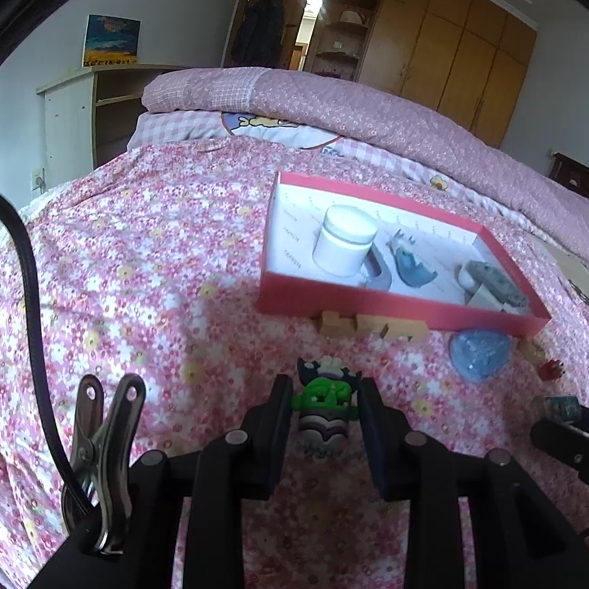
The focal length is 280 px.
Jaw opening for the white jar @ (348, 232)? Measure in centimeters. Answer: ~4 centimeters.
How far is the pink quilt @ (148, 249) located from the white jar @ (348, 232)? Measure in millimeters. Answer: ~155 millimeters.
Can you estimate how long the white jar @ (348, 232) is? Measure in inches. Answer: ~2 inches.
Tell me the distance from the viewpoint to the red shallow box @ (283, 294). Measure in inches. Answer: ~6 inches.
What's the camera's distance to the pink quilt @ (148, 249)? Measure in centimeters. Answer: ~19 centimeters.
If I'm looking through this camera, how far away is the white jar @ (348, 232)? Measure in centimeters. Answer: ~19 centimeters.
